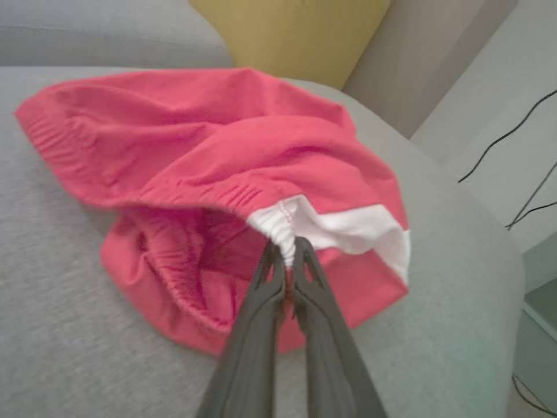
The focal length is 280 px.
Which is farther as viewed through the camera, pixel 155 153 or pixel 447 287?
pixel 447 287

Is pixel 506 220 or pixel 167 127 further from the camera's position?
pixel 506 220

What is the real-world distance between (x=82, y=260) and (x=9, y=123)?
0.122 metres

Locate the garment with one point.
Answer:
(205, 140)

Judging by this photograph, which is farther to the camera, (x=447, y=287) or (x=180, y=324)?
(x=447, y=287)

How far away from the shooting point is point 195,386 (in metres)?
0.125

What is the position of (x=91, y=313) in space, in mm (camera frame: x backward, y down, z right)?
(-127, 48, -85)

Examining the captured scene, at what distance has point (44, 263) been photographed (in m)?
0.133

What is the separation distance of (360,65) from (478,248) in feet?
1.961

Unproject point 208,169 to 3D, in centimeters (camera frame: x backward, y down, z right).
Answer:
(-13.5, -1.8, -3.3)

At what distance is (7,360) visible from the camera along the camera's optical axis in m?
0.104

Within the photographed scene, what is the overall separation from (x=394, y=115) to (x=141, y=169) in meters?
0.751

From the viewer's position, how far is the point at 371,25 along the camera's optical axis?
27.74 inches

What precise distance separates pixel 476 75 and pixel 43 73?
1.008 meters

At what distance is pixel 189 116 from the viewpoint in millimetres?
185

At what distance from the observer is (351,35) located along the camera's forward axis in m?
0.682

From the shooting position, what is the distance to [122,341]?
0.408 feet

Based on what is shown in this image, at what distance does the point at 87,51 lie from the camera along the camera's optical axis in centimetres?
41.4
